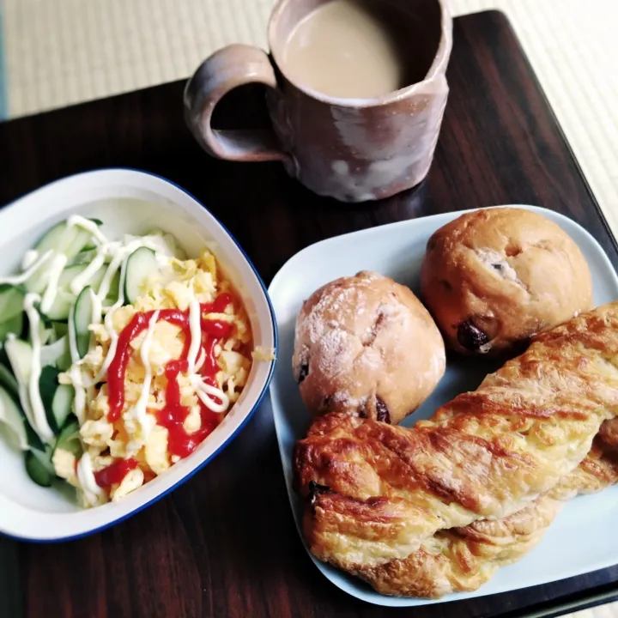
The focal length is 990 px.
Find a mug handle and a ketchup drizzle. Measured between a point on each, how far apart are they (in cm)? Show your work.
Mug handle: at (215, 89), depth ≈ 40.4 cm
Ketchup drizzle: at (171, 373), depth ≈ 41.8 cm
Offset across the image ≈ 11.8 cm
Depth offset = 41.8 - 40.4 = 1.4 cm
Straight-line distance = sqrt(offset across the image^2 + depth offset^2) = sqrt(11.8^2 + 1.4^2) = 11.9 cm
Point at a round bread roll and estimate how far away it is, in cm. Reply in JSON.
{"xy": [501, 278], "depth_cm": 41.6}
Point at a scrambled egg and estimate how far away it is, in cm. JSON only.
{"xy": [158, 358], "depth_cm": 41.6}
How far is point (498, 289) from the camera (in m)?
0.414
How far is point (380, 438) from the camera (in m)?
0.393
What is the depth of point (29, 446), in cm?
42.2
